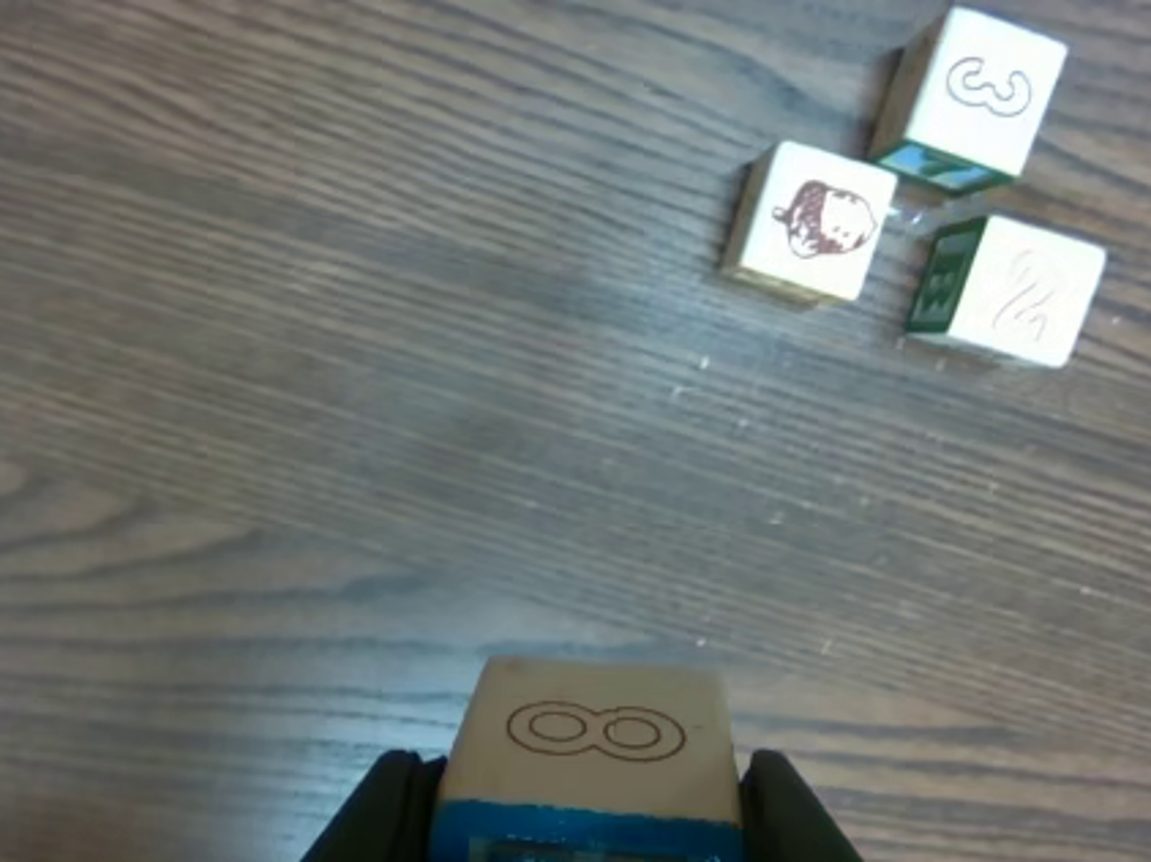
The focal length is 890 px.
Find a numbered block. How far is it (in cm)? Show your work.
Location: (585, 833)
Endpoints: (435, 819), (737, 819)
Size in pixels = 737 - 435 = 302 px
Real size ≈ 2.7 cm
Distance from the camera = focal length × real size / size in pixels = 890 × 2.7 / 302 = 8.0 cm
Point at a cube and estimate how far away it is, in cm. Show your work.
Location: (1013, 274)
Endpoints: (929, 267), (1085, 316)
Size in pixels = √((1085 - 929)² + (316 - 267)²) = 164 px
Real size ≈ 3.9 cm
Distance from the camera = focal length × real size / size in pixels = 890 × 3.9 / 164 = 21.2 cm
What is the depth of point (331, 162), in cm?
23.4
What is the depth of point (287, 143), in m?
0.233
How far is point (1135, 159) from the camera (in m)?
0.233
